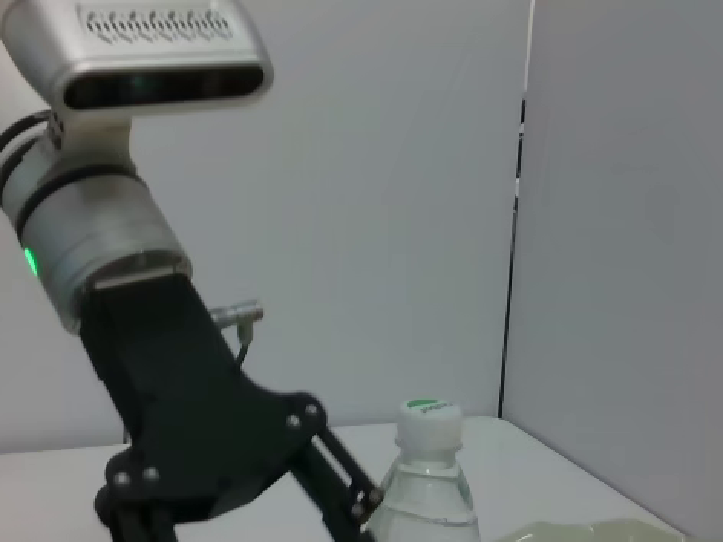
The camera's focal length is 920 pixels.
### Depth to the surface at column 567, row 225, please. Round it.
91 cm

### Find the real distance, not the image one, between the surface at column 411, row 228 and the surface at column 702, row 109. Round it.
33 cm

### The surface at column 558, row 224 from the surface at column 348, row 290, distance? Round it.
22 cm

### Depth to the surface at column 408, row 132, please. Round it.
94 cm

### quick check: the surface at column 702, row 109 or the surface at column 411, row 228 closer to cam?
The surface at column 702, row 109

